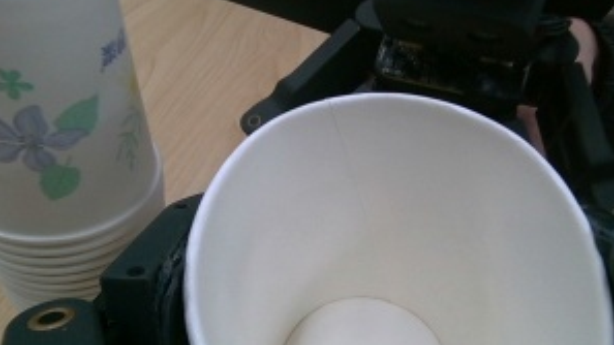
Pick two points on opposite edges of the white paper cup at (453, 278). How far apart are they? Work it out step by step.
Physical size ≈ 7.1 cm
Opposite edges: (186, 276), (604, 280)
Size in the image = sqrt((604 - 186)^2 + (280 - 276)^2) = 418 px
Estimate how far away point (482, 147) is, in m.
0.090
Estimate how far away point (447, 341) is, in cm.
12.7
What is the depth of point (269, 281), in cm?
10.7
